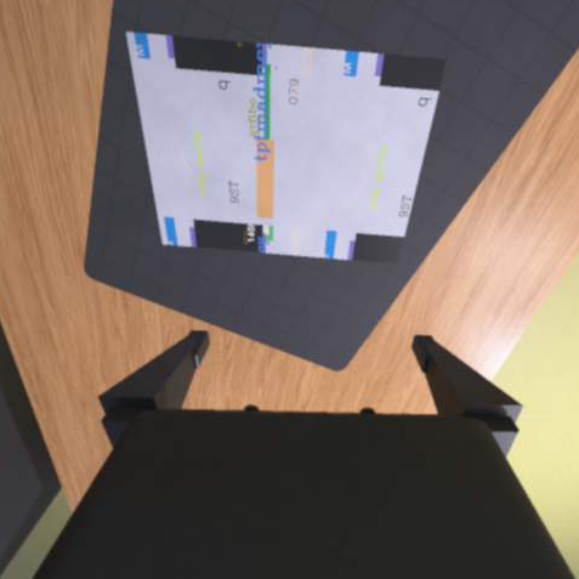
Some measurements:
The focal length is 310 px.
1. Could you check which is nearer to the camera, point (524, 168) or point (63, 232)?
Point (524, 168)
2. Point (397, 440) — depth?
7.7 centimetres
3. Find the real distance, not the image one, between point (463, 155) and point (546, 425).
180.4 centimetres
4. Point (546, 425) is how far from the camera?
147.2 centimetres
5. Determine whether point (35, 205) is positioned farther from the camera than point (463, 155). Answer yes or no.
Yes
